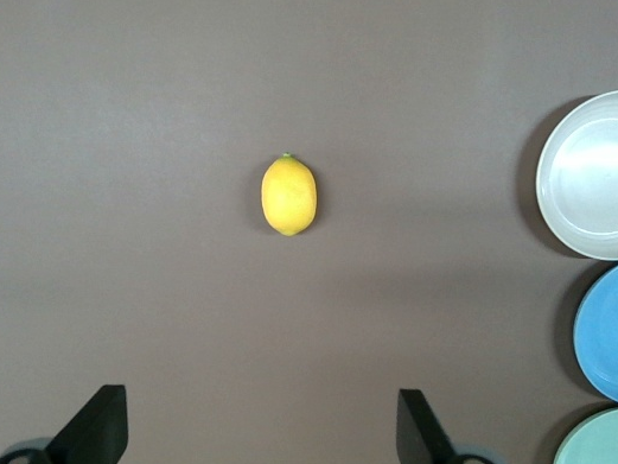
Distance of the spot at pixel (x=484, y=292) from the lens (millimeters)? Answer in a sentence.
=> The camera is separated from the spot at pixel (x=484, y=292) by 584 millimetres.
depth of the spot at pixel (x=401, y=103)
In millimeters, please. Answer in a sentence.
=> Relative to the camera, the spot at pixel (x=401, y=103) sits at a depth of 550 millimetres.
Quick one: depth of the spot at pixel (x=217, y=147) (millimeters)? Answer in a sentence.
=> The range from the camera to the spot at pixel (x=217, y=147) is 549 millimetres.
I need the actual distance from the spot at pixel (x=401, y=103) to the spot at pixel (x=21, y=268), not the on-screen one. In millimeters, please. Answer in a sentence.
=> The segment joining the spot at pixel (x=401, y=103) and the spot at pixel (x=21, y=268) has a length of 508 millimetres.
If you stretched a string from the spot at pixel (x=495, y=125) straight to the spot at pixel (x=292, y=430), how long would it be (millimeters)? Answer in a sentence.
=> The vector from the spot at pixel (x=495, y=125) to the spot at pixel (x=292, y=430) has a length of 460 millimetres.
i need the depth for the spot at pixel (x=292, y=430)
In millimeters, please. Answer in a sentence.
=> The distance between the lens and the spot at pixel (x=292, y=430) is 598 millimetres.
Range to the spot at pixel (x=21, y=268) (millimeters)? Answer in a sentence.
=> As far as I can tell, the spot at pixel (x=21, y=268) is 558 millimetres from the camera.
